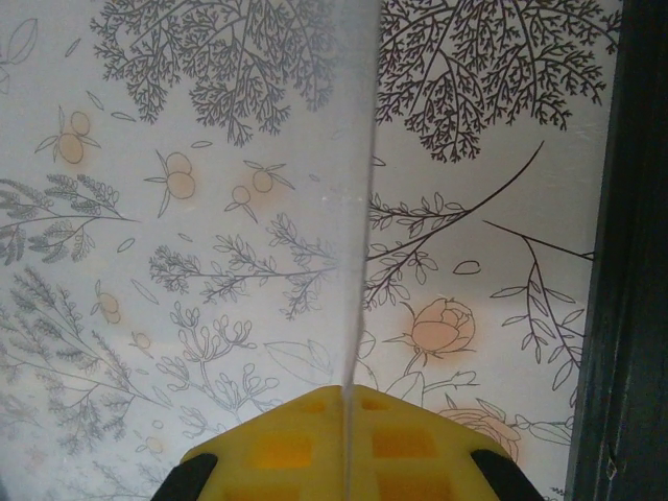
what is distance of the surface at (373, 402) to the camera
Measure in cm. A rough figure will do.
~8 centimeters
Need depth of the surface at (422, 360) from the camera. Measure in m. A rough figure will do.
~0.12 meters
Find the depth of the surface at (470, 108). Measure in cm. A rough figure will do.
~10 centimeters
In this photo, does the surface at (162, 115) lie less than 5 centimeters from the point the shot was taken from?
No
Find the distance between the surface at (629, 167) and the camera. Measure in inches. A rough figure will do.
~3 inches
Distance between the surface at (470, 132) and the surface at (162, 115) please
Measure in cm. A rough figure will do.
~9 centimeters
